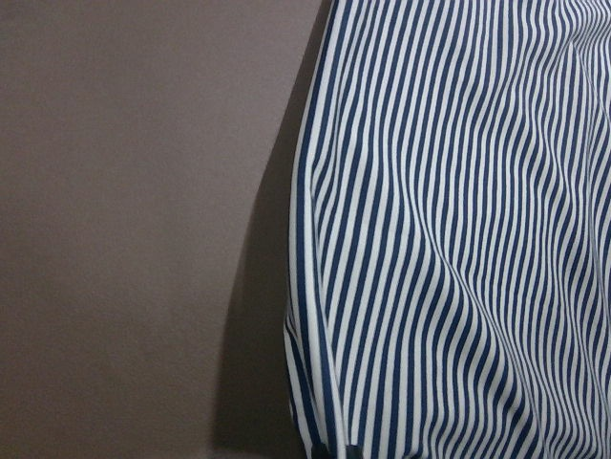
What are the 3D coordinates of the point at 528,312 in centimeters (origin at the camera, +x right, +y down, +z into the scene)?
(11.9, 4.3, 23.8)

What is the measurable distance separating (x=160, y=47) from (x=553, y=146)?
8.56 inches

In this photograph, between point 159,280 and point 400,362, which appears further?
point 400,362

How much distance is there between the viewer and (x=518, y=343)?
0.230 m

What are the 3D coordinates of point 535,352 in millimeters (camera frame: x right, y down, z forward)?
(121, 64, 235)

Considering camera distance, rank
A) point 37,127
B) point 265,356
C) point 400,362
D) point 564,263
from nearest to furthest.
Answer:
point 37,127 → point 265,356 → point 400,362 → point 564,263

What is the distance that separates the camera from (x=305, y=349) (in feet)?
0.475

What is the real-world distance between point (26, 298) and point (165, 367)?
5.0cm

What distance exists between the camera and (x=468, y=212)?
0.226 m

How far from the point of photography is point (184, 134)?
0.171 m

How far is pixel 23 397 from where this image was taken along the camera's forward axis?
13.6cm

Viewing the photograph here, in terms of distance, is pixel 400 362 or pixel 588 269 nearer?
pixel 400 362

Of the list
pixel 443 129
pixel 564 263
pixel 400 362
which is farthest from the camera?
pixel 564 263

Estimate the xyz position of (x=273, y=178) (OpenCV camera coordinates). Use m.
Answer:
(-0.013, -0.022, 0.184)

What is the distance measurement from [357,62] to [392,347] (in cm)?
13.3

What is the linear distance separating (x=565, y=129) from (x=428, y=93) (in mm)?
101

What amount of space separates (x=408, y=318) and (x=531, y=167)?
0.389ft

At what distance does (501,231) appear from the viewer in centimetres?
23.4

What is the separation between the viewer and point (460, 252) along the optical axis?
0.219 m

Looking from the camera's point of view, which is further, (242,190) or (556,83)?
(556,83)

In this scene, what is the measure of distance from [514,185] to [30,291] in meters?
0.229

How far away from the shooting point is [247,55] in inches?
7.40

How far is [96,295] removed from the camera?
0.489 feet
